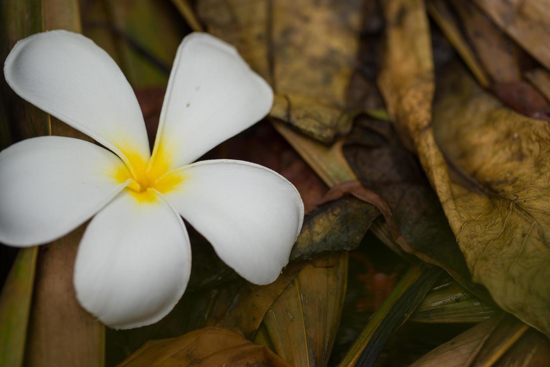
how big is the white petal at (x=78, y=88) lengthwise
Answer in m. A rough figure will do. ~0.04 metres
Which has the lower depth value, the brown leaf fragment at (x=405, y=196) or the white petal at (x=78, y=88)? the white petal
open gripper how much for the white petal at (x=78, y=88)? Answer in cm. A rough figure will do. ~2 centimetres
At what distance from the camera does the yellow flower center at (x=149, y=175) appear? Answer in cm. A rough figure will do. ~13 centimetres
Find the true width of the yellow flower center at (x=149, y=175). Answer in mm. ~16 millimetres
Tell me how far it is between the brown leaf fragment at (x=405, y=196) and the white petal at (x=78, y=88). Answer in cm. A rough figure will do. ~8 centimetres
